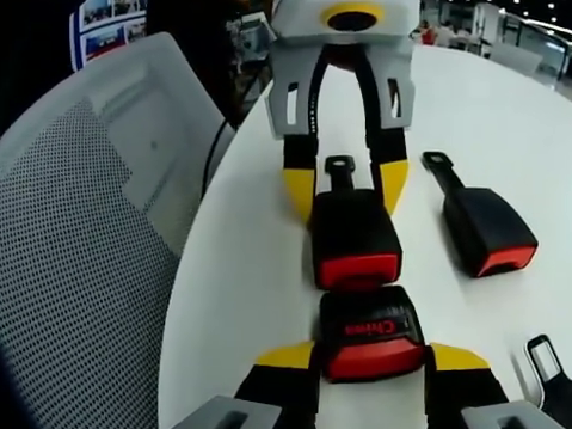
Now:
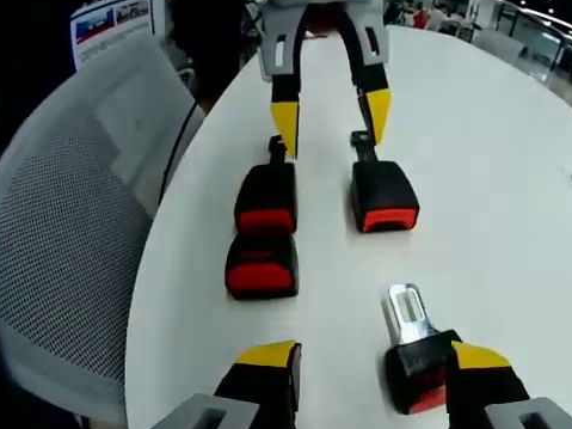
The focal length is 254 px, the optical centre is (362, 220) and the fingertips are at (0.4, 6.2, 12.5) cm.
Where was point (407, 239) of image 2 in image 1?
[520, 280]
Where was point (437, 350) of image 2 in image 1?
out of view
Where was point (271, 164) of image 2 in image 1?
[335, 192]
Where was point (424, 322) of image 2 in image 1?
[560, 374]
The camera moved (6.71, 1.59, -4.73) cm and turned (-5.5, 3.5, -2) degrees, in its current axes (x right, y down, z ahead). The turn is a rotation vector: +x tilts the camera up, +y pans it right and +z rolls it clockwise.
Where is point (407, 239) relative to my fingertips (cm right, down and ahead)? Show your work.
Same point in image 1: (520, 280)
Lens distortion: too large to triangulate
Estimated depth ≈ 21.9 cm
Right of the camera = (x - centre x) · depth / focal length = (407 - 362) · 21.9 / 254 = 3.9 cm
Down from the camera = (y - centre y) · depth / focal length = (239 - 220) · 21.9 / 254 = 1.6 cm
Offset = (right, down, depth) - fingertips = (3.9, 1.6, 21.9) - (0.4, 6.2, 12.5) = (3.5, -4.6, 9.4) cm
Between the fingers? no
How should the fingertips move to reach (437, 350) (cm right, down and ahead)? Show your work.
Same point in image 1: out of view, so can't triangulate
Estimated depth ≈ 13.4 cm
Right of the camera ≈ 4.5 cm
Down from the camera ≈ 7.8 cm
Offset = (right, down, depth) - fingertips = (4.5, 7.8, 13.4) - (0.4, 6.2, 12.5) = (4.1, 1.6, 0.9) cm
Between the fingers? maybe
